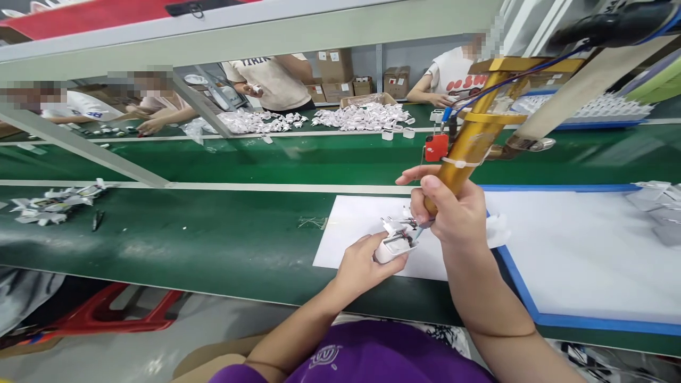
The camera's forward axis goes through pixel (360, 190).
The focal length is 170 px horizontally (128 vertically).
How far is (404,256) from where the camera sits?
0.247 m

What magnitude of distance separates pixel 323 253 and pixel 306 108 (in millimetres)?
1210

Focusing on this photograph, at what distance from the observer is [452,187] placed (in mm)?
158

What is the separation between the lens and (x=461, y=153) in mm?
133

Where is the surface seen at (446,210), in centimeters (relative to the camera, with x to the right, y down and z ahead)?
(7.5, 2.3, 15.0)

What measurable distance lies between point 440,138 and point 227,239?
566mm

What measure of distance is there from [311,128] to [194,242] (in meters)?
0.752

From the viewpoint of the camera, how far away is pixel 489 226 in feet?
1.237

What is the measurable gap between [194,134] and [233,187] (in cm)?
62.3

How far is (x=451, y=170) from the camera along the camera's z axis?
0.149 m

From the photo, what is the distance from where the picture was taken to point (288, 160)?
730 millimetres

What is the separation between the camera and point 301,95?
1.013m

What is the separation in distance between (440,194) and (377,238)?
0.484 feet

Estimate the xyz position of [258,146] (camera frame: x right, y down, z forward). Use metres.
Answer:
(-0.478, -0.276, 0.814)

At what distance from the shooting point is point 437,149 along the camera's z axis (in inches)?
5.53

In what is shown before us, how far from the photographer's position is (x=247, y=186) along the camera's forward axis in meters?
0.559

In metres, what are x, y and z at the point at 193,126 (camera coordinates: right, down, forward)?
(-0.841, -0.430, 0.873)
